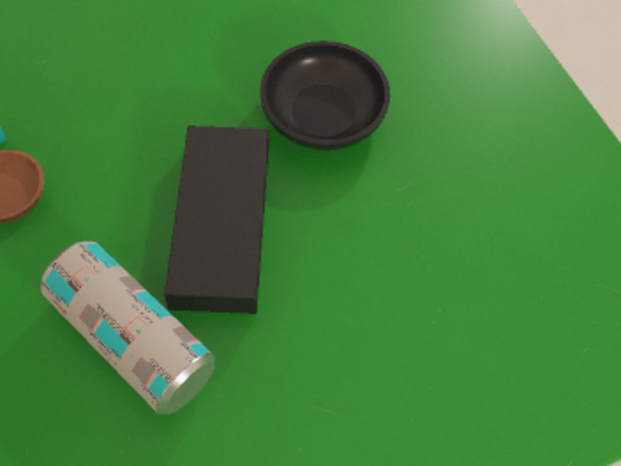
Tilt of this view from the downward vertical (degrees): 28
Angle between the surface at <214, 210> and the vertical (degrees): 90
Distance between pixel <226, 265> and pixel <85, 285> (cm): 10
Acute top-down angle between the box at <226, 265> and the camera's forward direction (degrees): 2
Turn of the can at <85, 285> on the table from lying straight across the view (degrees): 43
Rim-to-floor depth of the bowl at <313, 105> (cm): 3
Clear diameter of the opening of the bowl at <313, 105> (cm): 10
